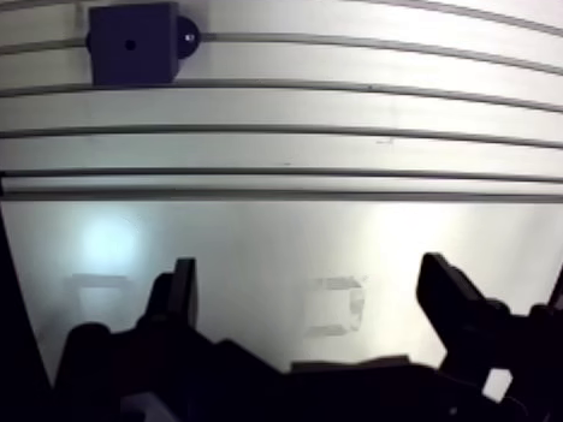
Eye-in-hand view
What's the distance from my viewpoint to the surface at (x=233, y=135)? Answer: 49.7 cm.
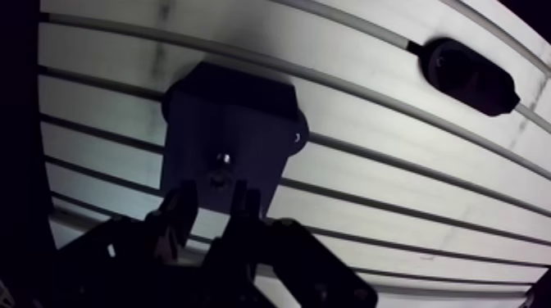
What's the distance from my viewpoint to the surface at (x=107, y=94)? Answer: 23.8 cm.
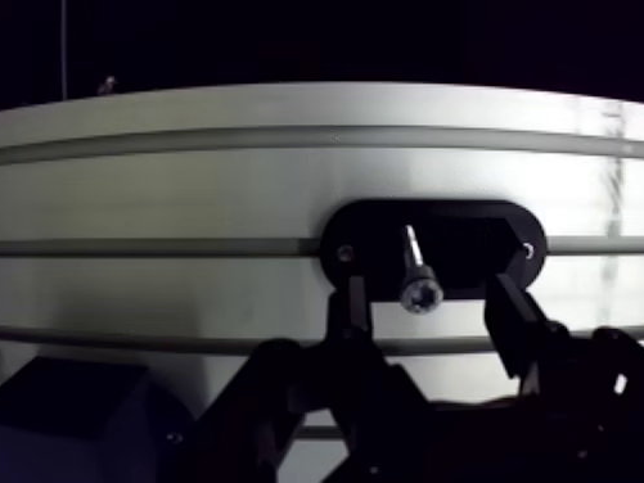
What's the distance from my viewpoint to the surface at (x=427, y=387)? Answer: 23.7 cm.
